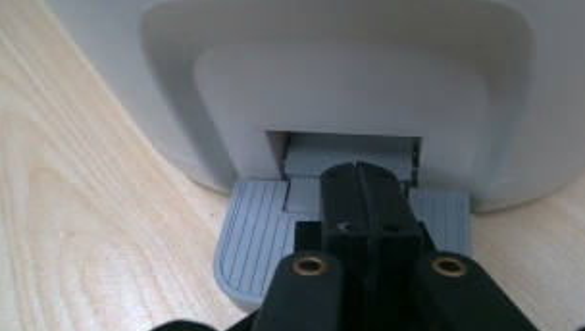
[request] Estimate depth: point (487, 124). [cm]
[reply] About 9.0 cm.
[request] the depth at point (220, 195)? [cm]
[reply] Depth: 13.8 cm.
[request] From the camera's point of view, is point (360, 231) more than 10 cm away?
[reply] No
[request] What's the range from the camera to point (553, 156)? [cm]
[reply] Looks like 9.4 cm.
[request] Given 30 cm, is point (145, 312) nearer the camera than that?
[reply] Yes
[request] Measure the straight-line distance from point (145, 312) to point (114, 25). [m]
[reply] Somewhere around 0.076 m.
